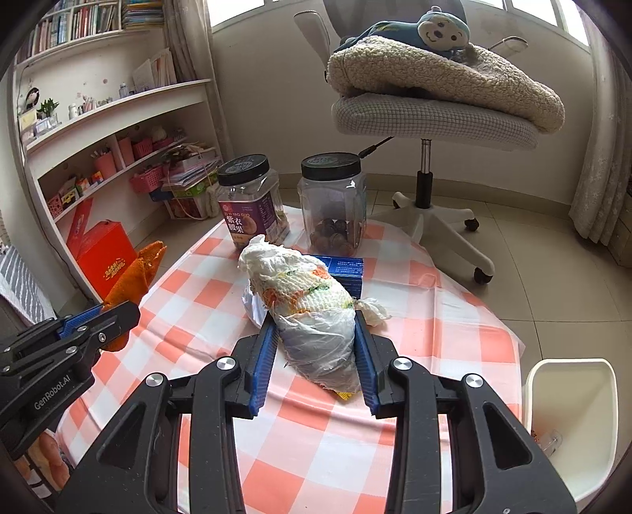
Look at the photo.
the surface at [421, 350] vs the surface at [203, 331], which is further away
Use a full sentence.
Of the surface at [421, 350] and the surface at [203, 331], the more remote from the camera is the surface at [203, 331].
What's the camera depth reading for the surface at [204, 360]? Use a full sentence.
From where the picture was taken, the surface at [204, 360] is about 11.2 in away.
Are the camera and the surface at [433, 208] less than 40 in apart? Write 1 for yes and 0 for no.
1
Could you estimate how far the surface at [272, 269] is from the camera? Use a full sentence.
The estimated depth of the surface at [272, 269] from the camera is 4.2 in.
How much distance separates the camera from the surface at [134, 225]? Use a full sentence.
Relative to the camera, the surface at [134, 225] sits at a depth of 44.7 in.
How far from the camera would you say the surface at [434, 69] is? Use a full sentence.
The range from the camera to the surface at [434, 69] is 11.4 in.
